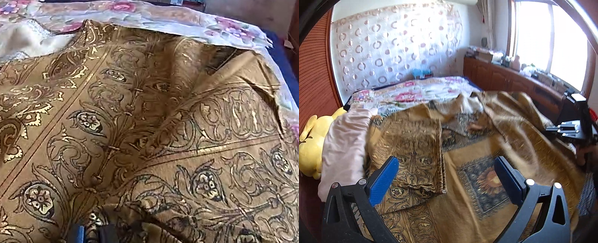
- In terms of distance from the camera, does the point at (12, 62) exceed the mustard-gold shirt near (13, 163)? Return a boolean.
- True
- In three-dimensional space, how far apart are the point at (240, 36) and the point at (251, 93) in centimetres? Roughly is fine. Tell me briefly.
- My estimate is 105 centimetres.
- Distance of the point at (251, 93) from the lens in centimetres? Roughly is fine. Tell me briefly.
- Somewhere near 22 centimetres.
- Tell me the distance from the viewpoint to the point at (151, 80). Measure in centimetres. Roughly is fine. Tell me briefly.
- Close to 24 centimetres.
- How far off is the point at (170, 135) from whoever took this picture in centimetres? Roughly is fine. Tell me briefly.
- Close to 17 centimetres.
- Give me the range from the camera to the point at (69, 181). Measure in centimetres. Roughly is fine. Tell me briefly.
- The point at (69, 181) sits about 14 centimetres away.
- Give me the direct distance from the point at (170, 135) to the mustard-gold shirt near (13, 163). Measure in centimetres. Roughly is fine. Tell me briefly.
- About 9 centimetres.
